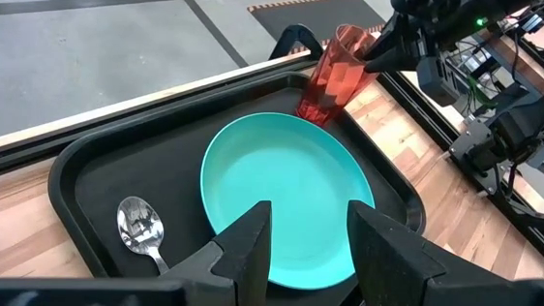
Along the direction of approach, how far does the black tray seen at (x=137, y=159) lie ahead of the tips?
261 mm along the approach axis.

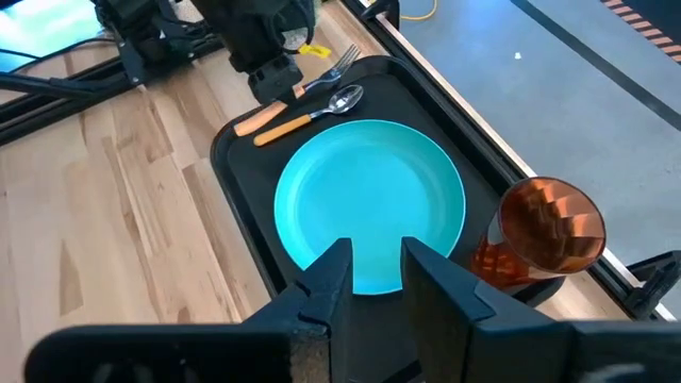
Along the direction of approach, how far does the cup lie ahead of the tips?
230 mm along the approach axis.

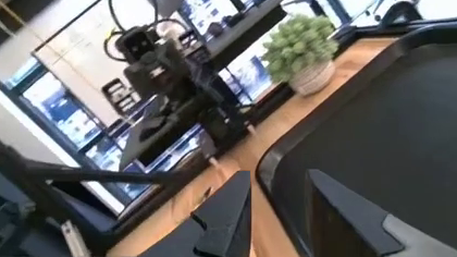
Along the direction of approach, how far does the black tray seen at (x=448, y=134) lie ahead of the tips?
242 mm along the approach axis.

